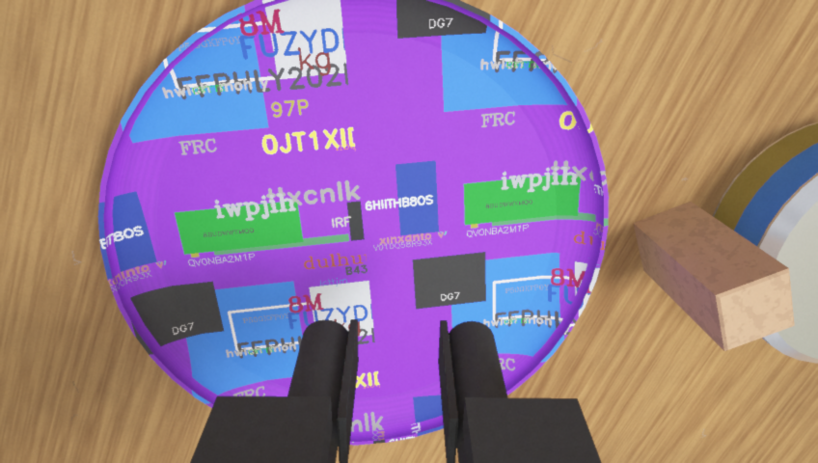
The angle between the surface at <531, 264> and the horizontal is 0°.
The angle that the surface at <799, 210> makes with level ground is 44°.
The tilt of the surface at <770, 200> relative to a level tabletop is 90°.
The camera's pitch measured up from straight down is 25°.
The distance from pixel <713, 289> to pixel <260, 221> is 14.3 cm.
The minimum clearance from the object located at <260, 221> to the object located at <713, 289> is 1.5 cm.
